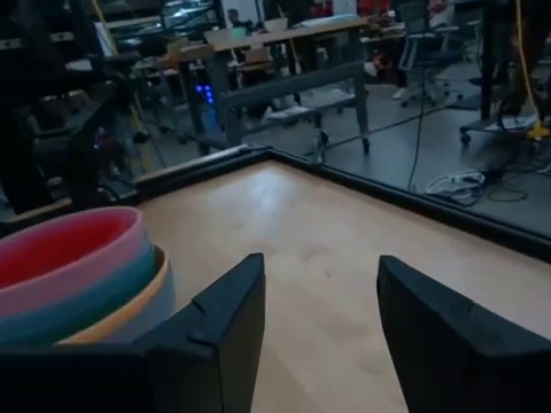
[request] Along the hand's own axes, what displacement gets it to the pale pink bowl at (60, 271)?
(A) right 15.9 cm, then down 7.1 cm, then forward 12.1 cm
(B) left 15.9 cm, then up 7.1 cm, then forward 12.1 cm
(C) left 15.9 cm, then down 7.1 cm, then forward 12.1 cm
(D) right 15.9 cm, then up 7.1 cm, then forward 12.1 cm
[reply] C
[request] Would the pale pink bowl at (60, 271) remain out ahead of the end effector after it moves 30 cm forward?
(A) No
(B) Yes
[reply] A
